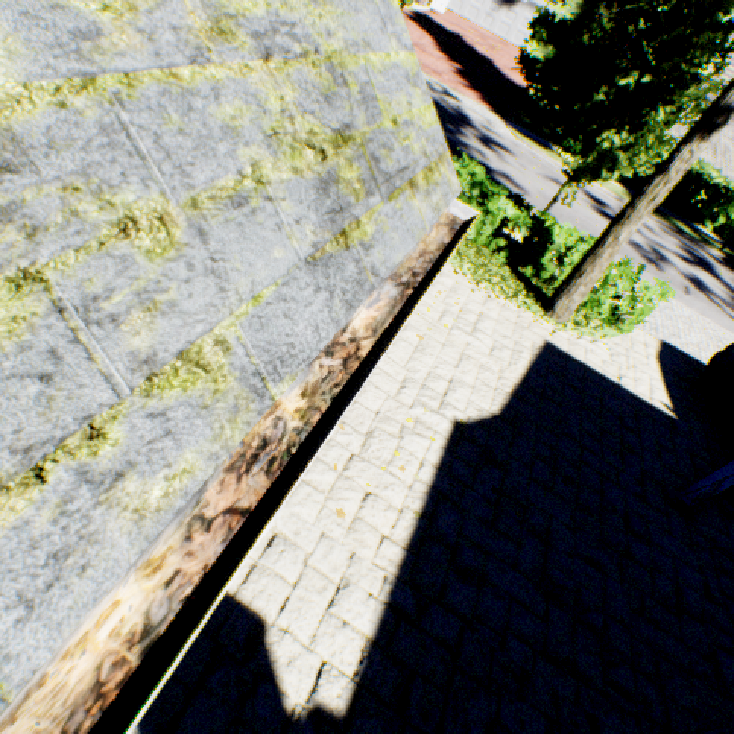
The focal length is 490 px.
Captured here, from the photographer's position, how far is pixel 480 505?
6.40 metres

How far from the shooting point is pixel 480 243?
40.6 feet

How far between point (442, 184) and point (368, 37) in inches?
37.9

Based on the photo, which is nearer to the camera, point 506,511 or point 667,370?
point 506,511

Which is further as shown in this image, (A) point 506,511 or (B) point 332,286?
(A) point 506,511

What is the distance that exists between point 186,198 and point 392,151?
1.62 metres

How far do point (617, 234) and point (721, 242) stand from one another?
735 inches

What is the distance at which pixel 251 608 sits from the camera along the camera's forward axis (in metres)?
4.30

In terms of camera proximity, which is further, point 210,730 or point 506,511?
point 506,511

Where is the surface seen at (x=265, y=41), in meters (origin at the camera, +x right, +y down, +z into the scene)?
(-0.38, -1.20, 1.80)

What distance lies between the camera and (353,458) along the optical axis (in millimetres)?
6031

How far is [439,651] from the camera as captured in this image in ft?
15.8

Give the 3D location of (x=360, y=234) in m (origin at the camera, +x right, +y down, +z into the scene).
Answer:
(-0.04, -0.58, 2.15)

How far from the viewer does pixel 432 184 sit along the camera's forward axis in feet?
10.1

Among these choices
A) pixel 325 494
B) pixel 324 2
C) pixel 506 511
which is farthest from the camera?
pixel 506 511

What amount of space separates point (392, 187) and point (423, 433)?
15.6 feet

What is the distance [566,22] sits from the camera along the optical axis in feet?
80.0

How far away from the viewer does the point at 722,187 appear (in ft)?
78.2

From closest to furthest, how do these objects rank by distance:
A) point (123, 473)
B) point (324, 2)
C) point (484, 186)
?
point (123, 473) → point (324, 2) → point (484, 186)

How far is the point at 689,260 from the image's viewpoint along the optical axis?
19.9 metres

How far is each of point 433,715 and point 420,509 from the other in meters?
2.09

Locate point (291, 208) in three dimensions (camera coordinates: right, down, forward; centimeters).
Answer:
(-28, -56, 173)

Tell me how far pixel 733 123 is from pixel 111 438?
3293cm
